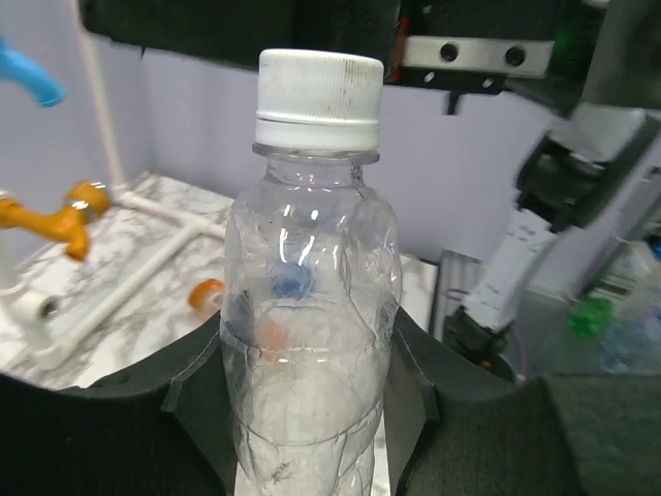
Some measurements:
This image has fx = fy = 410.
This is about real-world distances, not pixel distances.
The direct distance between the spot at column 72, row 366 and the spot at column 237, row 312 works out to 62 centimetres.
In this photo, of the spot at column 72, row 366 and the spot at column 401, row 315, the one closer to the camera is the spot at column 401, row 315.
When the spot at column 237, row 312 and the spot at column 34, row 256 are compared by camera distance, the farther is the spot at column 34, row 256.
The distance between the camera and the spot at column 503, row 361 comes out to 73 centimetres.
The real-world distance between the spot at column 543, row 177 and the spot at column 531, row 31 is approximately 36 centimetres.
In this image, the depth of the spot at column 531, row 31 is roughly 13 centimetres.
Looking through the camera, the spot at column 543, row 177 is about 45 centimetres away.
